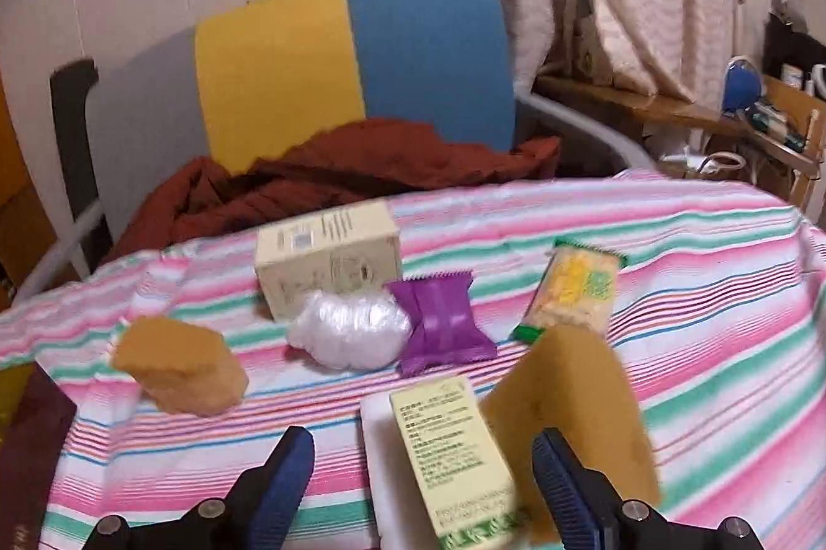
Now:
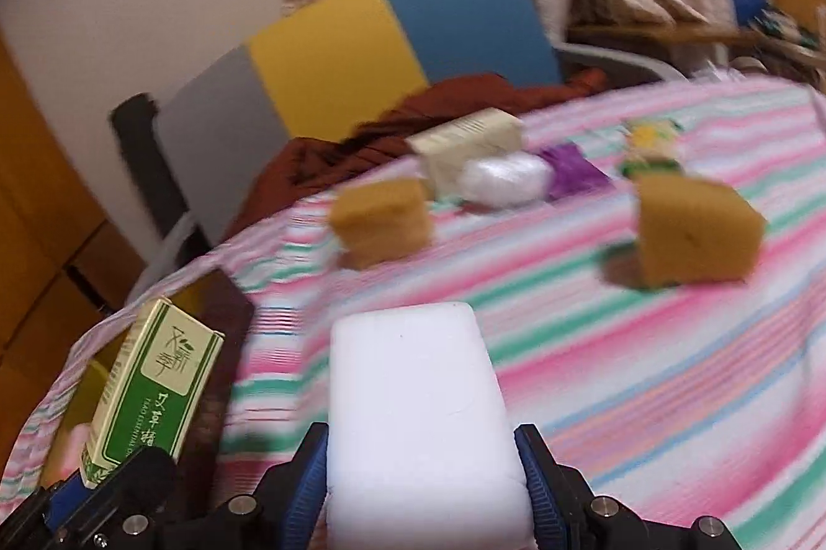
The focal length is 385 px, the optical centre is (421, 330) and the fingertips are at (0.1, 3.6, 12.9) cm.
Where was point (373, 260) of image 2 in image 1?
[176, 408]
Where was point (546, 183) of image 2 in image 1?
[395, 348]
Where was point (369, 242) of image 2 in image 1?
[164, 393]
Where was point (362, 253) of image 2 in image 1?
[161, 399]
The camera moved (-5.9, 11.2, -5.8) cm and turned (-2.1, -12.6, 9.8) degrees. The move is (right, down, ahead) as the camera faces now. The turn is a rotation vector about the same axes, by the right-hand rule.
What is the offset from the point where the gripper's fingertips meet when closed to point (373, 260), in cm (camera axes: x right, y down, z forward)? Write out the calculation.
In image 1: (176, 408)
Lens distortion: too large to triangulate
Depth: about 28.1 cm
Right of the camera: about -3.5 cm
Down from the camera: about -5.3 cm
Offset = (right, down, depth) - fingertips = (-3.5, -5.3, 28.1) - (0.1, 3.6, 12.9) = (-3.6, -8.9, 15.2) cm
Between the fingers? no
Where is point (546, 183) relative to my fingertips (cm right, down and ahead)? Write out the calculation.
In image 1: (395, 348)
Lens distortion: too large to triangulate
Depth: about 26.8 cm
Right of the camera: about 9.6 cm
Down from the camera: about -11.3 cm
Offset = (right, down, depth) - fingertips = (9.6, -11.3, 26.8) - (0.1, 3.6, 12.9) = (9.5, -14.9, 13.9) cm
Between the fingers? no
